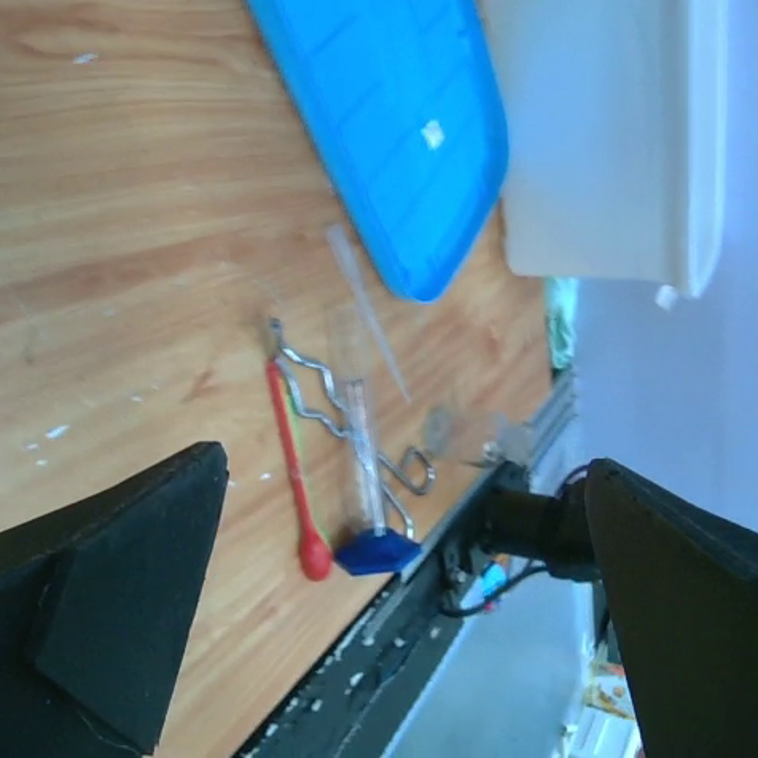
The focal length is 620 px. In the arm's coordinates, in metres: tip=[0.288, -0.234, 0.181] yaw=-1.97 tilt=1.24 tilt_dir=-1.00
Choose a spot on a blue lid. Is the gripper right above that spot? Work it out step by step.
Blue lid: at (389, 74)
Where the gripper would land: (32, 425)
Offset right in the picture ≈ 0.217 m
Offset up in the picture ≈ 0.234 m
Picture right, in the arm's axes = (cos(yaw), sin(yaw)) = (cos(-1.97), sin(-1.97)) = (-0.389, -0.921)
Picture up, in the arm's axes = (-sin(yaw), cos(yaw)) = (0.921, -0.389)
Move = offset right * picture right + offset up * picture up = 0.217 * (-0.389, -0.921) + 0.234 * (0.921, -0.389) = (0.131, -0.291) m
Goal = tip + move = (0.288, -0.234) + (0.131, -0.291) = (0.419, -0.525) m
Length of the move = sqrt(0.131^2 + (-0.291)^2) = 0.319 m
Lined up (within 0.02 m)? 0.319 >= 0.02, so no
